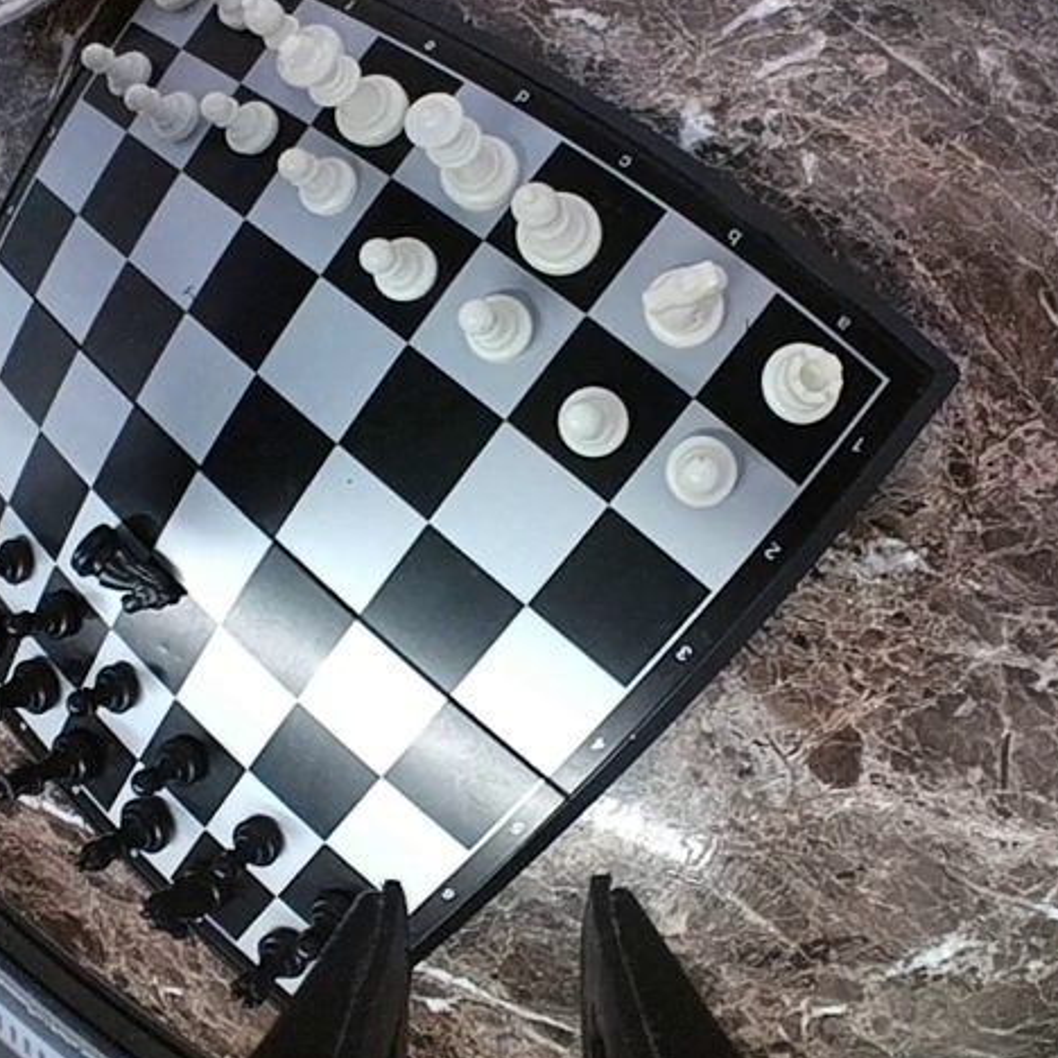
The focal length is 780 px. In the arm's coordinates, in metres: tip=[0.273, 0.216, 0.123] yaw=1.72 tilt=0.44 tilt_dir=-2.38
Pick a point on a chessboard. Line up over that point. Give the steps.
Chessboard: at (446, 618)
Where the gripper would land: (596, 708)
Offset right in the image ≈ -0.038 m
Offset up in the image ≈ 0.021 m
Image right, in the arm's axes = (cos(yaw), sin(yaw)) = (cos(1.72), sin(1.72)) = (-0.149, 0.989)
Image up, in the arm's axes = (-sin(yaw), cos(yaw)) = (-0.989, -0.149)
Move = offset right × image right + offset up × image up = -0.038 × (-0.149, 0.989) + 0.021 × (-0.989, -0.149) = (-0.015, -0.041) m
Goal = tip + move = (0.273, 0.216) + (-0.015, -0.041) = (0.258, 0.175) m
Length of the move = √((-0.015)² + (-0.041)²) = 0.044 m
Already lined up (within 0.02 m)? 0.044 ≥ 0.02, so no
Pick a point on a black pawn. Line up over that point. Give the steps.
Black pawn: at (179, 765)
Where the gripper would land: (596, 708)
Offset right in the image ≈ -0.122 m
Offset up in the image ≈ -0.029 m
Image right, in the arm's axes = (cos(yaw), sin(yaw)) = (cos(1.72), sin(1.72)) = (-0.149, 0.989)
Image up, in the arm's axes = (-sin(yaw), cos(yaw)) = (-0.989, -0.149)
Move = offset right × image right + offset up × image up = -0.122 × (-0.149, 0.989) + (-0.029) × (-0.989, -0.149) = (0.047, -0.116) m
Goal = tip + move = (0.273, 0.216) + (0.047, -0.116) = (0.320, 0.100) m
Length of the move = √(0.047² + (-0.116)²) = 0.125 m
Already lined up (within 0.02 m)? 0.125 ≥ 0.02, so no
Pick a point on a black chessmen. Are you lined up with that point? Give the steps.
Black chessmen: at (114, 692)
Where the gripper would land: (596, 708)
Offset right in the image ≈ -0.146 m
Offset up in the image ≈ -0.009 m (measured parallel to the ground, though from here the point appears above the landing spot)
Image right, in the arm's axes = (cos(yaw), sin(yaw)) = (cos(1.72), sin(1.72)) = (-0.149, 0.989)
Image up, in the arm's axes = (-sin(yaw), cos(yaw)) = (-0.989, -0.149)
Move = offset right × image right + offset up × image up = -0.146 × (-0.149, 0.989) + (-0.009) × (-0.989, -0.149) = (0.031, -0.143) m
Goal = tip + move = (0.273, 0.216) + (0.031, -0.143) = (0.304, 0.073) m
Length of the move = √(0.031² + (-0.143)²) = 0.146 m
Lined up (within 0.02 m)? 0.146 ≥ 0.02, so no
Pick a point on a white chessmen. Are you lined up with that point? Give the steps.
White chessmen: at (460, 143)
Where the gripper would land: (596, 708)
Offset right in the image ≈ -0.024 m
Offset up in the image ≈ 0.126 m
Image right, in the arm's axes = (cos(yaw), sin(yaw)) = (cos(1.72), sin(1.72)) = (-0.149, 0.989)
Image up, in the arm's axes = (-sin(yaw), cos(yaw)) = (-0.989, -0.149)
Move = offset right × image right + offset up × image up = -0.024 × (-0.149, 0.989) + 0.126 × (-0.989, -0.149) = (-0.121, -0.043) m
Goal = tip + move = (0.273, 0.216) + (-0.121, -0.043) = (0.152, 0.173) m
Length of the move = √((-0.121)² + (-0.043)²) = 0.128 m
Lined up (within 0.02 m)? 0.128 ≥ 0.02, so no
